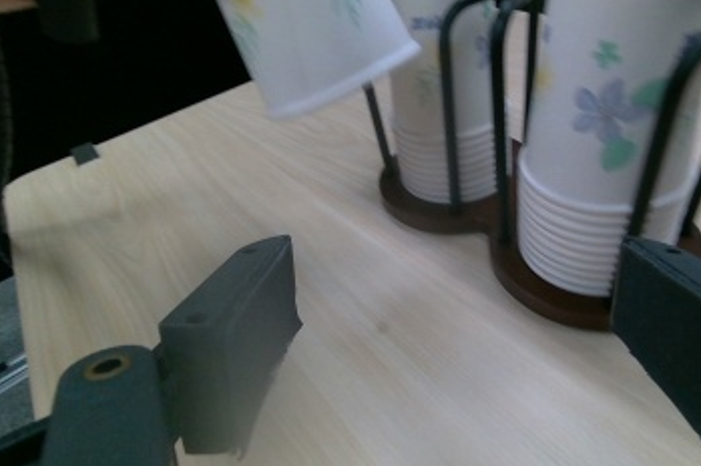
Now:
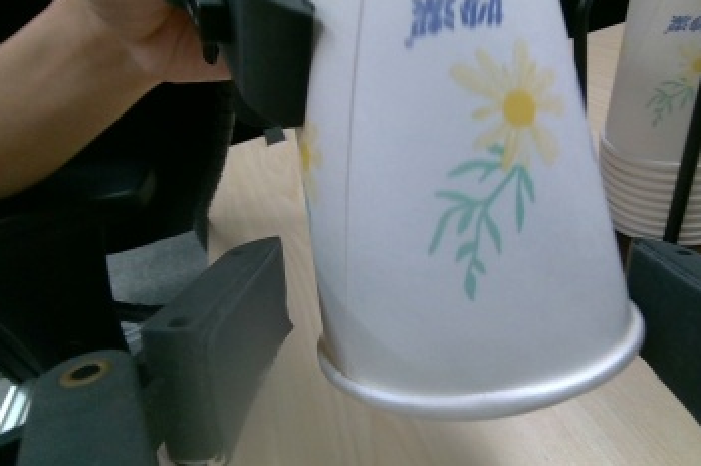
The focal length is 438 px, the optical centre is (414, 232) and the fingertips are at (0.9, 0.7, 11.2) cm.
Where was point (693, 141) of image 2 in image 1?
[449, 119]
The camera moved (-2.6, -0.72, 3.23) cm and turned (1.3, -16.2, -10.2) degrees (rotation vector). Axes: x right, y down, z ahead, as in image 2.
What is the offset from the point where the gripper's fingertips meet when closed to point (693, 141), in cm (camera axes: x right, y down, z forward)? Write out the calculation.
In image 1: (449, 119)
Lens distortion: small
Without the rotation = (449, 119) rotated by (-1.3, 16.2, 10.2) degrees = (599, 142)
Shift in x = 599 - 693 = -94 px
Pixels from centre = 599 - 414 = 185 px
Depth = (focal length * move right - pixels from centre * move ahead) / shift = (438 * (-2.6) - 185 * 3.23) / (-94) = (-1138.8 - 597.55) / (-94) = -1736.35 / (-94) = 18.5 cm
Right of the camera = (x - centre x) * depth / focal length = (693 - 414) * 18.5 / 438 = 11.8 cm
Down from the camera = (y - centre y) * depth / focal length = (141 - 232) * 18.5 / 438 = -3.8 cm
From the fingertips = (right, down, depth) - fingertips = (11.8, -3.8, 18.5) - (0.9, 0.7, 11.2) = (10.9, -4.5, 7.3) cm
If I closed now, would that point be between the fingertips? no
